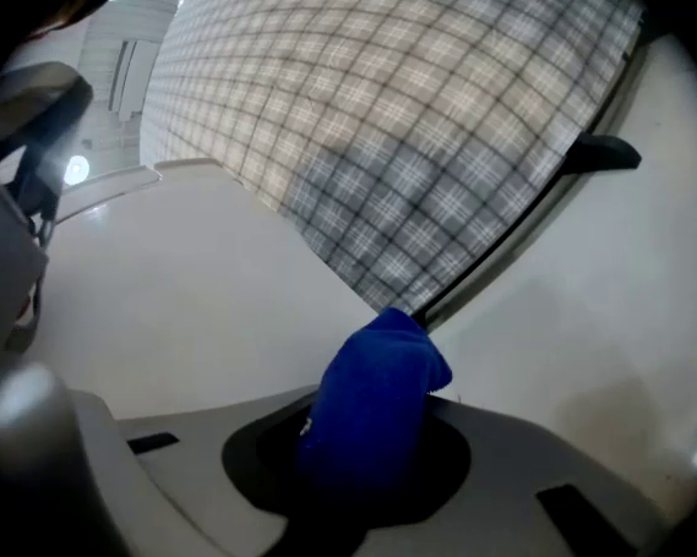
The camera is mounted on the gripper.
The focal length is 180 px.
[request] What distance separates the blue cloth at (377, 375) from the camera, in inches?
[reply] 2.8in
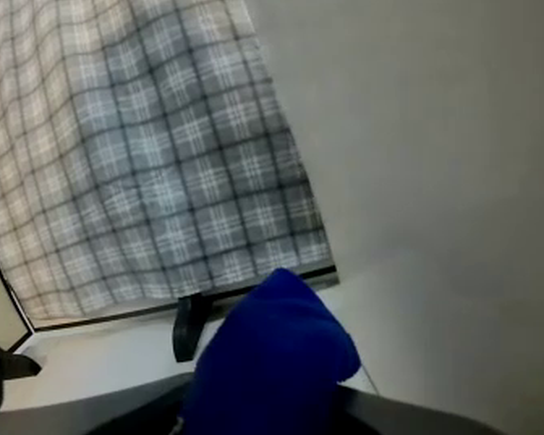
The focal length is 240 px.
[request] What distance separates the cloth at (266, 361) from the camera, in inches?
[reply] 2.8in
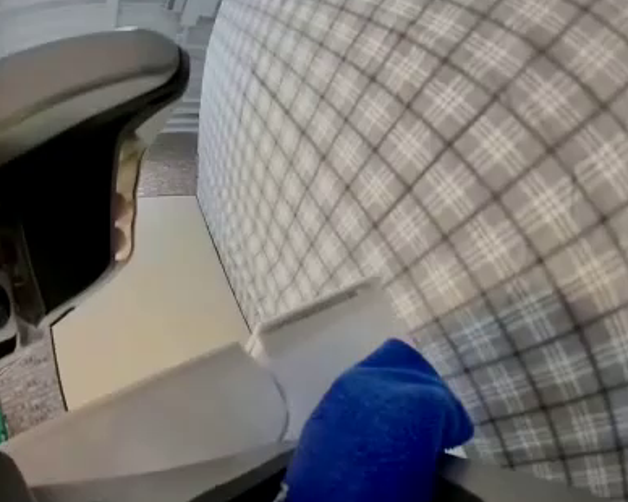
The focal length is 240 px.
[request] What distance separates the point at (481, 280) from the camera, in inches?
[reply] 9.2in
